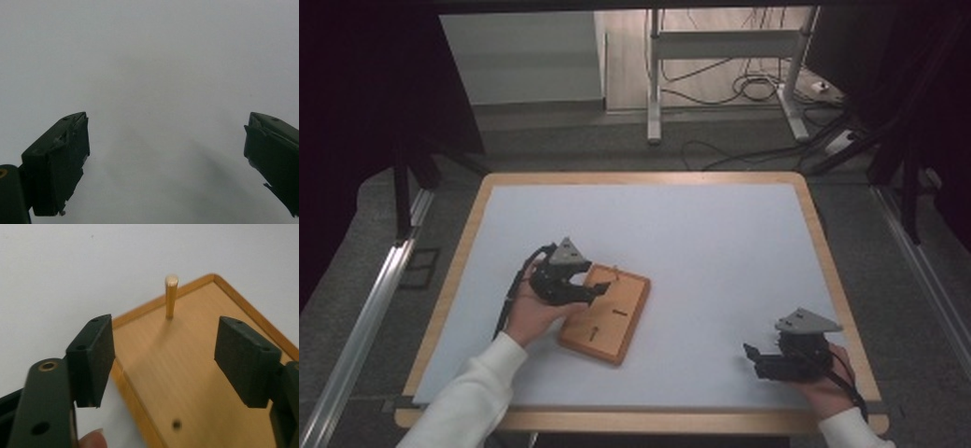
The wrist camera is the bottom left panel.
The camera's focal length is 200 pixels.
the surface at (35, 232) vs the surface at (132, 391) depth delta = 9.6 centimetres
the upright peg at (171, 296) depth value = 15.4 centimetres
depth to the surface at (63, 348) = 16.8 centimetres
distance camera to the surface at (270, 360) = 7.6 centimetres
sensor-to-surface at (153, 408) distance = 13.8 centimetres
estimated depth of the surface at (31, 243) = 23.5 centimetres
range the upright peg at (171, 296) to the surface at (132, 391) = 7.7 centimetres
